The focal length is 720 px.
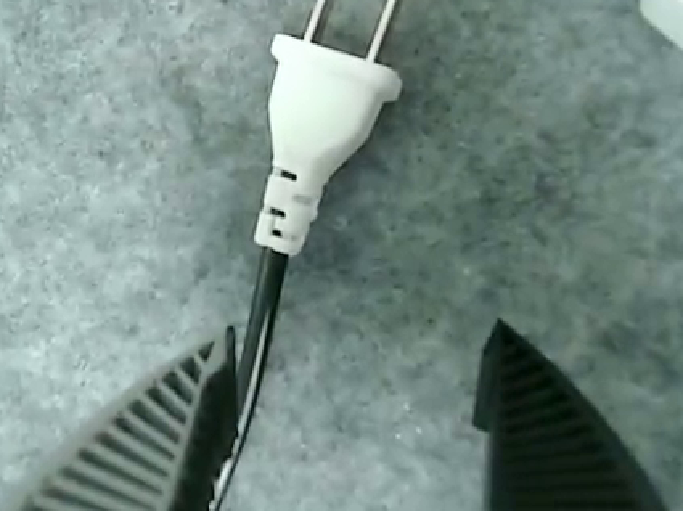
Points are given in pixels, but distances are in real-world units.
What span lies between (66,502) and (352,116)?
3.06 inches

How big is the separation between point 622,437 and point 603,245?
1.41 inches

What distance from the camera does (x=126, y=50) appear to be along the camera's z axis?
0.149 meters

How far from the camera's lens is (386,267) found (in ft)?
0.468

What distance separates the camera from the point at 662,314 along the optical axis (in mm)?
134

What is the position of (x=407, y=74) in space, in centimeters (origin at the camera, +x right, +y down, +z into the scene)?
(1.3, -3.5, 13.9)

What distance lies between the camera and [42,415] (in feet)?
0.523

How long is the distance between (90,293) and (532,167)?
3.73 inches

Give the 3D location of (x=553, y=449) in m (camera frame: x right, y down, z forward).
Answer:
(0.027, 0.025, 0.094)

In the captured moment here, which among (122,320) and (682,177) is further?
(122,320)

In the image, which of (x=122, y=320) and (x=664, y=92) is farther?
(x=122, y=320)

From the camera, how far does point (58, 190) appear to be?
15.5 cm

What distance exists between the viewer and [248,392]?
14.9 centimetres

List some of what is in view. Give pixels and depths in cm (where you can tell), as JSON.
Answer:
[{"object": "white two-prong plug", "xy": [327, 116], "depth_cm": 13.0}, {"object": "black plug cord", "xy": [264, 307]}]

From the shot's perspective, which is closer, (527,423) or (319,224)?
(527,423)

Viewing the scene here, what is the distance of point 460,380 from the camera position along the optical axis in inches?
5.58

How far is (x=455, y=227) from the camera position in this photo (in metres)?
0.140
